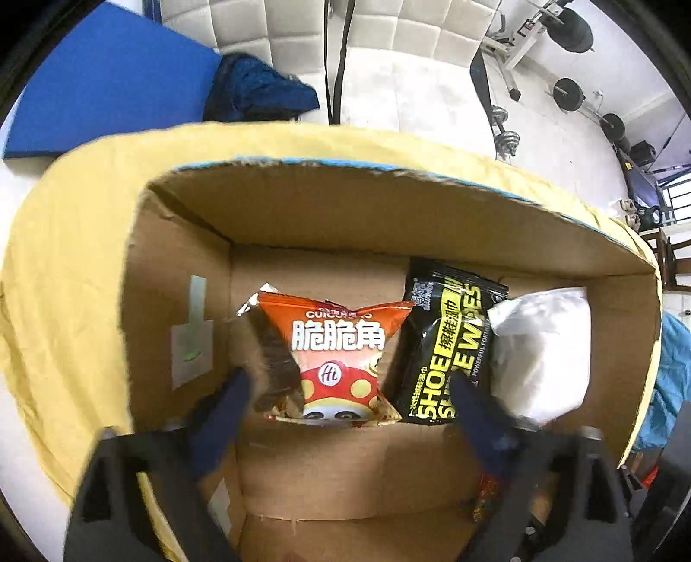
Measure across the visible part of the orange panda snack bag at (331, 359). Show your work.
True span ≈ 6.1 cm
Edge pixels: (328, 419), (335, 303)
Span in the image = sqrt((335 - 328)^2 + (419 - 303)^2) = 116 px
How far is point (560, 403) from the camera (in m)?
0.137
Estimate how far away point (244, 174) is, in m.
0.076
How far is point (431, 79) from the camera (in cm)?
53.6
